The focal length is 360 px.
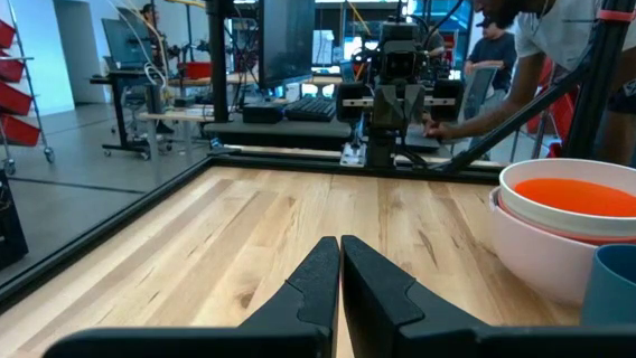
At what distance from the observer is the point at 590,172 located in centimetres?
42.0

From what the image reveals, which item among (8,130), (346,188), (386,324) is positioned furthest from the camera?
(8,130)

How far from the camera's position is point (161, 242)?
0.48 metres

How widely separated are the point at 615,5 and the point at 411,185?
0.44m

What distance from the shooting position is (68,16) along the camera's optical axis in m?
5.36

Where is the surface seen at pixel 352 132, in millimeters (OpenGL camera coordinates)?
(101, 138, -1094)

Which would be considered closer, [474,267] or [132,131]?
[474,267]

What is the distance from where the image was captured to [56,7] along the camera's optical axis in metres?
5.25

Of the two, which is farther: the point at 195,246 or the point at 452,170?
the point at 452,170

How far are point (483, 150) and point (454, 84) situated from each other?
8.18 inches

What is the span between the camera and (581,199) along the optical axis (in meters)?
0.42

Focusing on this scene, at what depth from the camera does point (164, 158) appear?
12.435 feet

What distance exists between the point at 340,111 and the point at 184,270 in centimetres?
33.8

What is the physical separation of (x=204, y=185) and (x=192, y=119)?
6.724ft

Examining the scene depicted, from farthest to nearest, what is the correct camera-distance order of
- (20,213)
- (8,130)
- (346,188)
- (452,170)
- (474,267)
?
1. (8,130)
2. (20,213)
3. (452,170)
4. (346,188)
5. (474,267)

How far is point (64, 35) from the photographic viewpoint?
5393 mm

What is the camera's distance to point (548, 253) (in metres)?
0.34

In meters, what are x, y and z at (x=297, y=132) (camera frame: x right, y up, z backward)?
(-0.063, 0.138, -1.091)

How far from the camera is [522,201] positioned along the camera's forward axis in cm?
35.0

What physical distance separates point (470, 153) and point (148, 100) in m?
2.80

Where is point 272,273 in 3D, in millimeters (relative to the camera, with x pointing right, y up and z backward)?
(-53, -110, -419)

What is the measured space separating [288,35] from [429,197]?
0.72 meters

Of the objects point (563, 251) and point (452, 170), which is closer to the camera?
point (563, 251)
